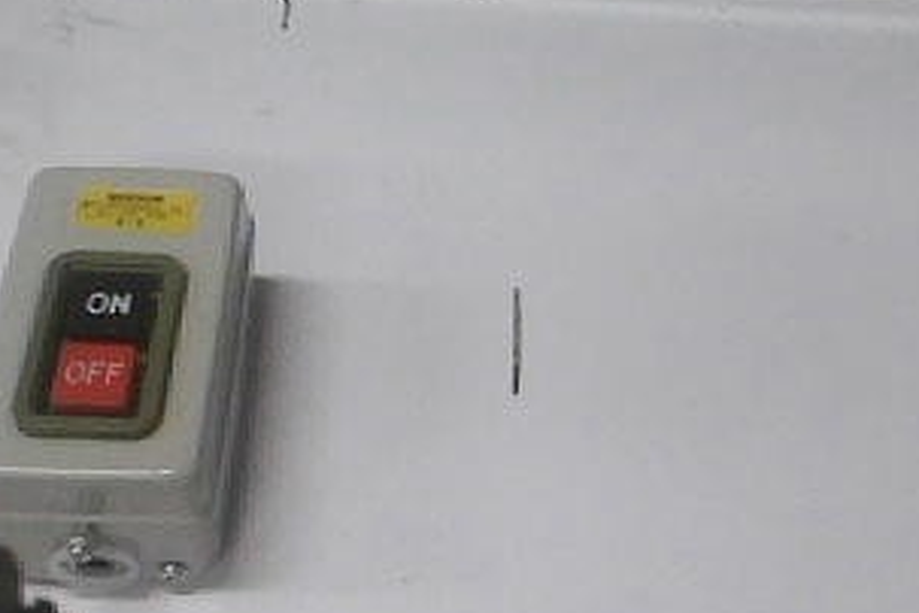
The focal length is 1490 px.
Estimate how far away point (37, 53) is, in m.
0.49
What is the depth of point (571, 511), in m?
0.39
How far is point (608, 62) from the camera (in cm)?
50.2
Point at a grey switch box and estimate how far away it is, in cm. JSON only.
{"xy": [101, 423], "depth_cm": 33.6}
